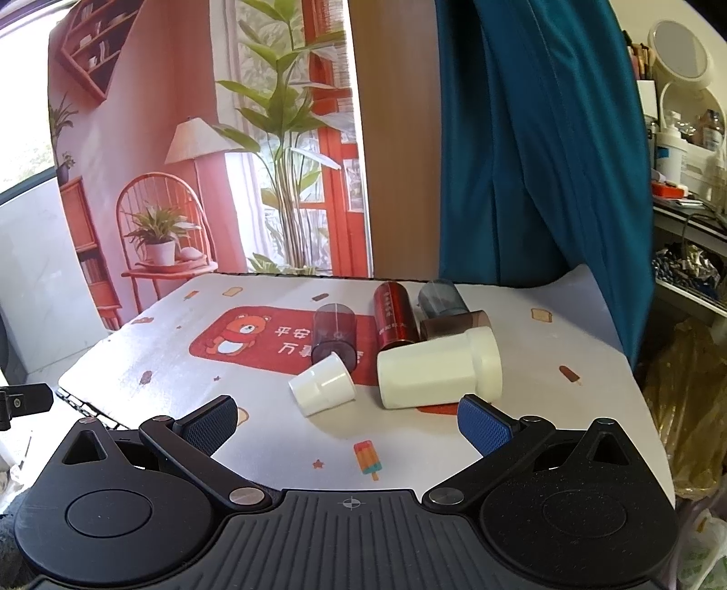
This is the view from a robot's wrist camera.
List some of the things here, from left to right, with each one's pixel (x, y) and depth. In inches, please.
- white cup: [328, 384], 15.3 in
- red can: [396, 323], 18.3 in
- transparent grey cup: [439, 297], 20.8 in
- white cup: [442, 370], 14.1 in
- teal curtain: [545, 173], 17.1 in

